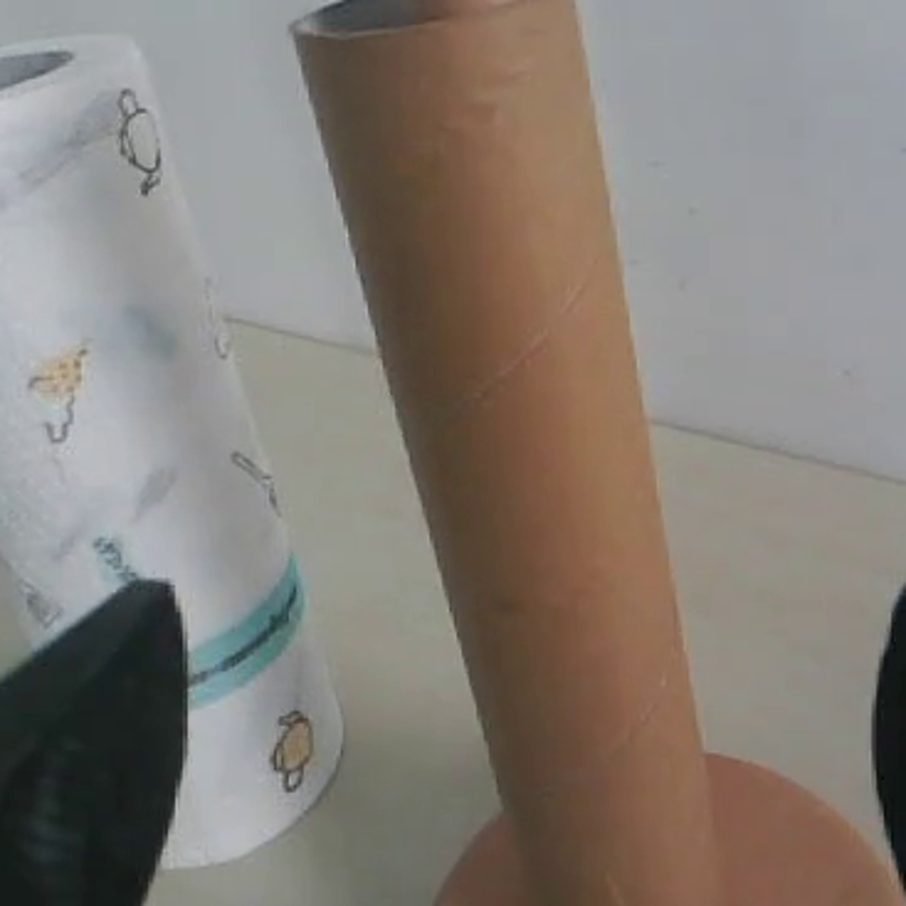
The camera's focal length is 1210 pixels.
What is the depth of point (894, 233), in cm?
45.5
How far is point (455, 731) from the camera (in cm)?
42.5
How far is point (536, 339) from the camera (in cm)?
21.3
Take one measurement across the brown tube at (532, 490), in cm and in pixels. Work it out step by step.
True span: about 4.6 cm
Edges: (425, 510), (651, 469)
Span in pixels = sqrt((651 - 425)^2 + (510 - 469)^2) = 230 px
